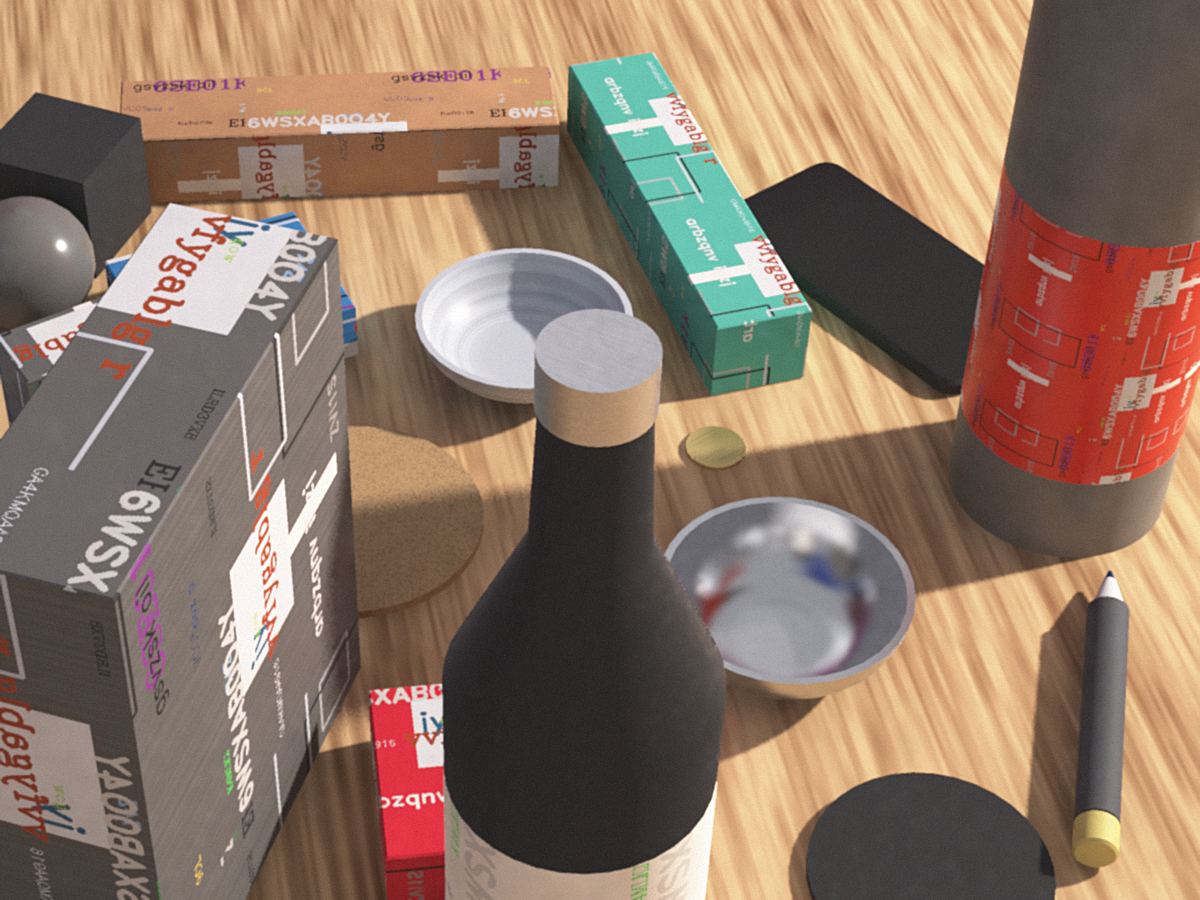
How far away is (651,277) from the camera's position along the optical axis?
104.5cm

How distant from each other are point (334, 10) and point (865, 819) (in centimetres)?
56.0

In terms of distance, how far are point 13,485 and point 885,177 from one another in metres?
0.563

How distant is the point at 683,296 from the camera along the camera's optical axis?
1.005 m

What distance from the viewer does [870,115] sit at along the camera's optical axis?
3.772 ft

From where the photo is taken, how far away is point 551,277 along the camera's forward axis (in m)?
1.025

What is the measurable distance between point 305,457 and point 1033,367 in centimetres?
28.4

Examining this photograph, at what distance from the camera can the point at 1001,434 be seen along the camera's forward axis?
90.9 cm

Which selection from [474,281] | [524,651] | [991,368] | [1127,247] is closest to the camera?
[524,651]

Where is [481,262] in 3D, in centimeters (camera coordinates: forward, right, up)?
(101.9, -5.1, 8.1)

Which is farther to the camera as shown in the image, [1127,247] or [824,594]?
[824,594]

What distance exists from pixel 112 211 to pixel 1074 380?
429 millimetres

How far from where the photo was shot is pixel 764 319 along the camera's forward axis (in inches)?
38.43

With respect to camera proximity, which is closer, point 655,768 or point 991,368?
point 655,768

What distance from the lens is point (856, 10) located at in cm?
121.8

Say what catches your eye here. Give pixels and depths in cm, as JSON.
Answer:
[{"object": "box", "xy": [687, 225], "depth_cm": 102.0}, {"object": "coin", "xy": [715, 448], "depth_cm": 97.0}]

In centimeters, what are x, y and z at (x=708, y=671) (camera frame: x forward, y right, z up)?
(62.1, 2.8, -5.8)

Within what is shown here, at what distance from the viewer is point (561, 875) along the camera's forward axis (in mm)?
631
